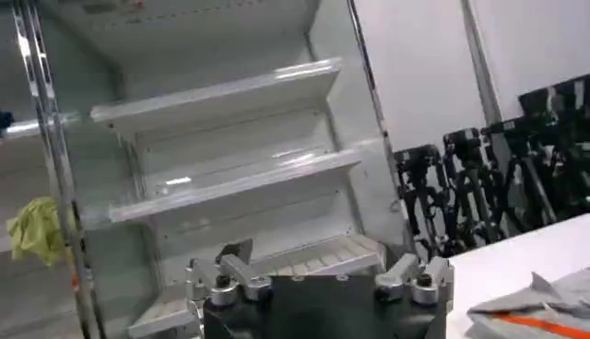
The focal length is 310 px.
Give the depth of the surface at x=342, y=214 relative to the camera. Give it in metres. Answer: It's about 1.442 metres away.
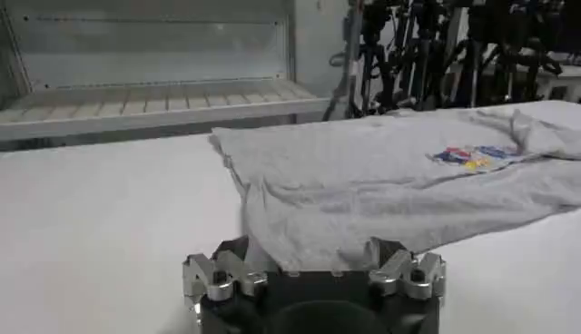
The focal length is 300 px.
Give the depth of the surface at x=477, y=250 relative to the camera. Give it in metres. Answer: It's about 0.248 metres away.
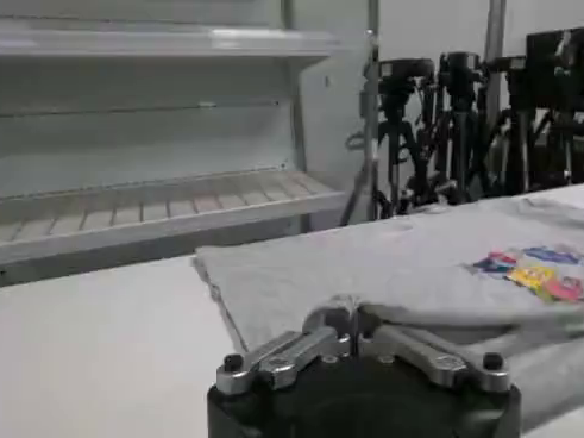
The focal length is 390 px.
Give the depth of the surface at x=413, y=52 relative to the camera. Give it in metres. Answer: It's about 1.590 metres away.
